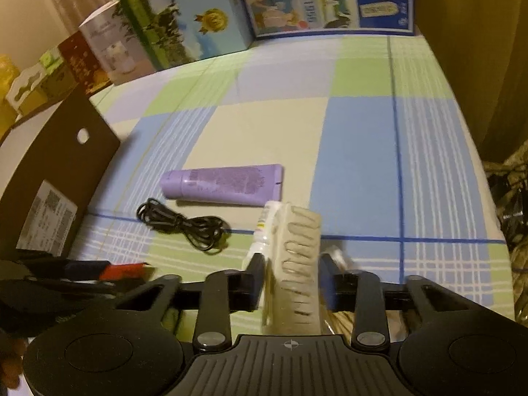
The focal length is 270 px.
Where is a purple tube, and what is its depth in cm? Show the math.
Position in the image: (255, 185)
Endpoints: (221, 167), (223, 203)
Size in the image = sqrt((223 - 221)^2 + (203 - 167)^2) = 36 px
Actual size ≈ 3.2 cm
Distance = focal length * actual size / size in the image = 270 * 3.2 / 36 = 24.0 cm
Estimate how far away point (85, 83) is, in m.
0.474
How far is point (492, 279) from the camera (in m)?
0.154
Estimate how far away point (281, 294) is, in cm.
12.2
